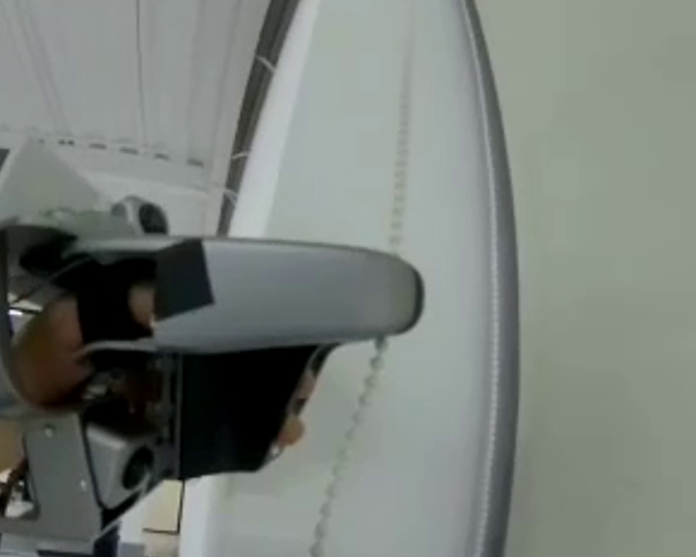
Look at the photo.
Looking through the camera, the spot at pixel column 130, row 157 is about 89.8 in away.
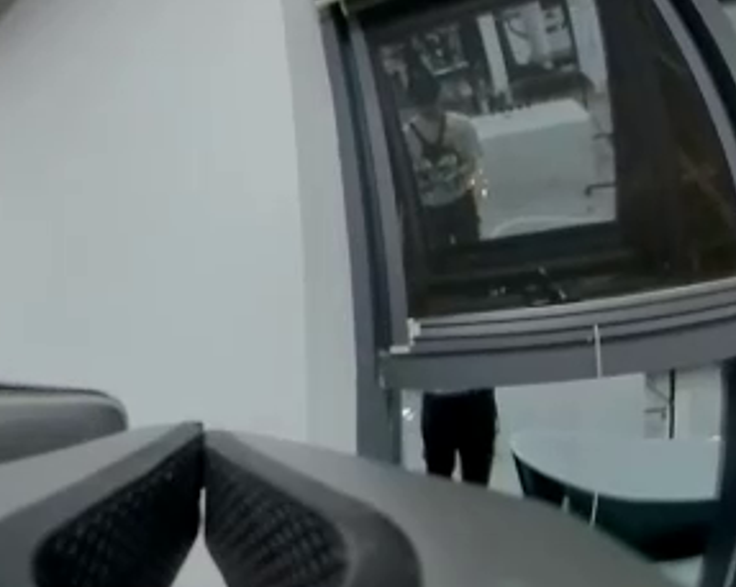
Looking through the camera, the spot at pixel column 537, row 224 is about 26.6 in away.
